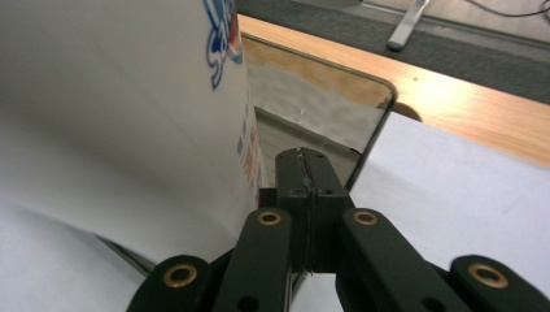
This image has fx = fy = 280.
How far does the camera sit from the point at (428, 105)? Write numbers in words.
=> Eleven inches.
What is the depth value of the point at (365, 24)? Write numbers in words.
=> Fifty-three inches.
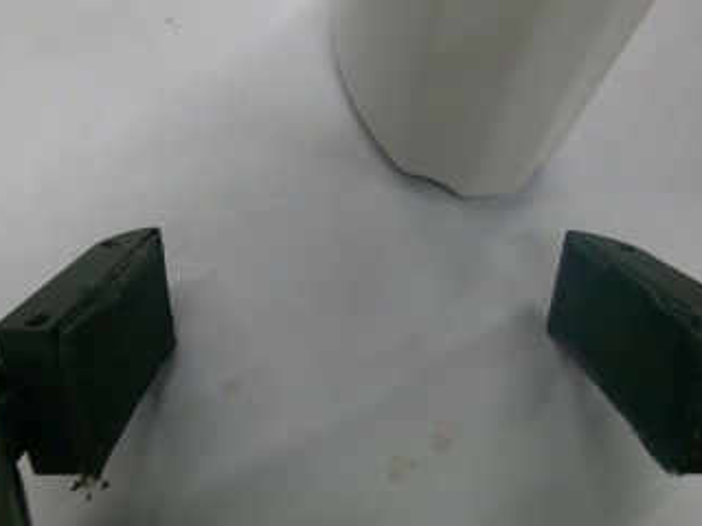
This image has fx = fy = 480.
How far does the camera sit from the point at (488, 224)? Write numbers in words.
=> Five inches.
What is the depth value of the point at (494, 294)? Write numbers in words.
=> Four inches.
